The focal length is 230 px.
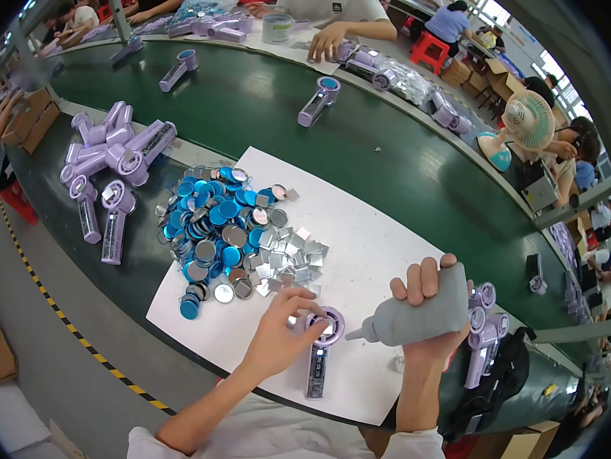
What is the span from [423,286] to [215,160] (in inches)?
15.95

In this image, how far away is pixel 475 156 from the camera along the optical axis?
568mm

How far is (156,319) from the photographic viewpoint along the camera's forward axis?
1.029 feet

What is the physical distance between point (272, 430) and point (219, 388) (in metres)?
0.196

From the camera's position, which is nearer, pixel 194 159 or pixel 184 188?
pixel 184 188

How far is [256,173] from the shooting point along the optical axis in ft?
1.363

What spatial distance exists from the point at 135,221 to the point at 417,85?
0.841 meters

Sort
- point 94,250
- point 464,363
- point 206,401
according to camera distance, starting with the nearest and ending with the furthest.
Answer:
point 206,401
point 94,250
point 464,363

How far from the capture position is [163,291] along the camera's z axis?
328mm

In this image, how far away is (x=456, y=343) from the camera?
0.602 feet

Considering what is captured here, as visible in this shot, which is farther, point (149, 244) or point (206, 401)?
point (149, 244)

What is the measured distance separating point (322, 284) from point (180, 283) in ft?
0.781

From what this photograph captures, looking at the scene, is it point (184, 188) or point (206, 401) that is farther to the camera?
point (184, 188)

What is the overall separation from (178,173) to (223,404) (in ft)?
1.311

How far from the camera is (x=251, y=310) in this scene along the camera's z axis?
34.8 cm

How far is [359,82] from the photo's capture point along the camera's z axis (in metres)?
0.574

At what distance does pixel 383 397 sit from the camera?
0.333 metres

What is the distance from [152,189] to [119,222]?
0.318 ft

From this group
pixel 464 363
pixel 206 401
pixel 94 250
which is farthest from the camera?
pixel 464 363

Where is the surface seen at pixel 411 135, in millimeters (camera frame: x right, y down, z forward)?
(287, -256, 549)

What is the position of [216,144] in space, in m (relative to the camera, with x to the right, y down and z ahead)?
(-0.360, -0.348, 0.860)

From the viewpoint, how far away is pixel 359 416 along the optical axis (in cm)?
31.5

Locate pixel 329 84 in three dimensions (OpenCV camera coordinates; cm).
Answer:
(6.0, -34.3, 47.6)
